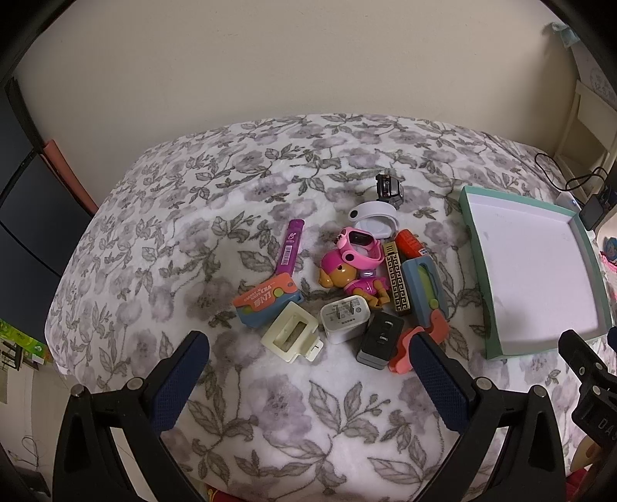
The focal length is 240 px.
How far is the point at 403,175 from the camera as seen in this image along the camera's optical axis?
0.33 m

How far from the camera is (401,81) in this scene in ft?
1.26

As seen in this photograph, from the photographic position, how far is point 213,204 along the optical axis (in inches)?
13.94

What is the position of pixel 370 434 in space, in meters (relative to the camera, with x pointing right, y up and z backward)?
(0.059, -0.159, -0.176)

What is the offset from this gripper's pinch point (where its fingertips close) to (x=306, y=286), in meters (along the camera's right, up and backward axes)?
(-0.001, 0.011, -0.138)

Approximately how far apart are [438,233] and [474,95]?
0.44 m

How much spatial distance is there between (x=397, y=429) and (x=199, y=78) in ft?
2.67

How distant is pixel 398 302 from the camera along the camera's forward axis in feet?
0.72

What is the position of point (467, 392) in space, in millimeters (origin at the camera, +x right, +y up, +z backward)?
(55, -44, -59)

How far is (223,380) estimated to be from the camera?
22.4cm

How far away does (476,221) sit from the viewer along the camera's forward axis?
26.9 cm

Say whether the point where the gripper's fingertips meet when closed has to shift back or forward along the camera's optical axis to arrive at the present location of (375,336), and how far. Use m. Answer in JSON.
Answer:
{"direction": "forward", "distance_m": 0.050}

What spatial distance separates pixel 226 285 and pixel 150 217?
272 mm

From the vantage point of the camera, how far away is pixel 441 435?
159 millimetres

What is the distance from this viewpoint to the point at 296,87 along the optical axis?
452mm

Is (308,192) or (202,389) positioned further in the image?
(308,192)

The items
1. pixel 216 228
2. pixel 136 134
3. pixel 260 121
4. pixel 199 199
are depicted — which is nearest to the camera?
pixel 216 228

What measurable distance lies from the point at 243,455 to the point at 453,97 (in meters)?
0.74

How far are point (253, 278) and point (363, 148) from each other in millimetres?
299

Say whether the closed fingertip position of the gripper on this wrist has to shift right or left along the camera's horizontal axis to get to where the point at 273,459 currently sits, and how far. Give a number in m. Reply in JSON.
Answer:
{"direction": "left", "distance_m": 0.033}

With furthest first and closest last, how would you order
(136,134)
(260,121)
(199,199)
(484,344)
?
(136,134) > (260,121) > (199,199) > (484,344)

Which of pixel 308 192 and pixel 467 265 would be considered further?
pixel 308 192

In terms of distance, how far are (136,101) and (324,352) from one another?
0.91 meters

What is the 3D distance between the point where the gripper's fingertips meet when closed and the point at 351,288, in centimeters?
11.3

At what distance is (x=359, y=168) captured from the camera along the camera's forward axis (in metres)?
0.35

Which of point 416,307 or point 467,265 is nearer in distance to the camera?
point 416,307

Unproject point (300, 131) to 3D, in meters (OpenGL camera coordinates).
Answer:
(-0.014, 0.289, -0.453)
